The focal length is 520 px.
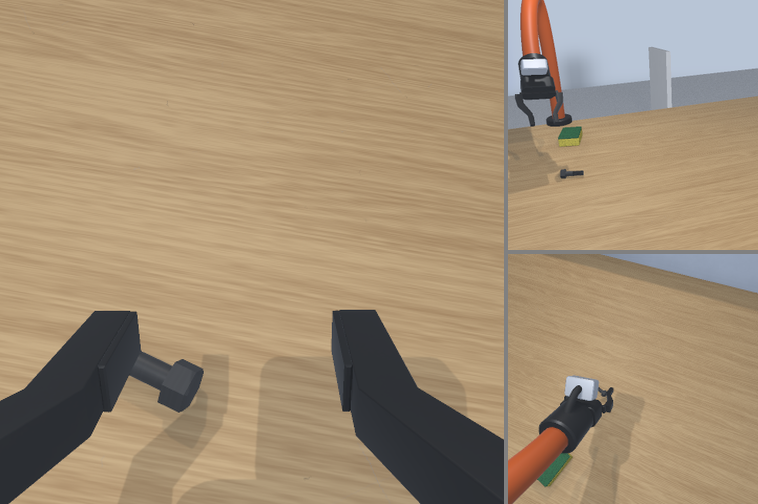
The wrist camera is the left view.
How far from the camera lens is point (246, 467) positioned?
0.223 metres

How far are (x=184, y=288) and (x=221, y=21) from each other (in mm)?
216

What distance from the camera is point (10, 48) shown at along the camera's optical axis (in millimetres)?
351

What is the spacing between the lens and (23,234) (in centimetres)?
27.8

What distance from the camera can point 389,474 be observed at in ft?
0.735

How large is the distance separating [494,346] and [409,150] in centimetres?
13.1

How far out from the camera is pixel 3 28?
0.361 meters

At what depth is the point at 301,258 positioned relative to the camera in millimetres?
278

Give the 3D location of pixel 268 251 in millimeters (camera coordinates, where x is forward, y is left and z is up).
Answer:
(280, -9, 0)

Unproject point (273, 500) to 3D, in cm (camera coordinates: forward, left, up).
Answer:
(21.7, -0.9, -10.3)

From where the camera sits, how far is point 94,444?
0.741 ft

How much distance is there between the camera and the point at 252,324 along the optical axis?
0.257 m

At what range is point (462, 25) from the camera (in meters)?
0.393

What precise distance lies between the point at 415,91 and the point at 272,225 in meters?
0.151

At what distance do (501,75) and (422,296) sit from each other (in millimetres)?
198

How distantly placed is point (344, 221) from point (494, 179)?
0.337ft

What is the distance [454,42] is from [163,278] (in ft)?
0.927

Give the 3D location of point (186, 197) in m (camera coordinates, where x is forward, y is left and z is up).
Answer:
(0.295, 0.037, 0.030)
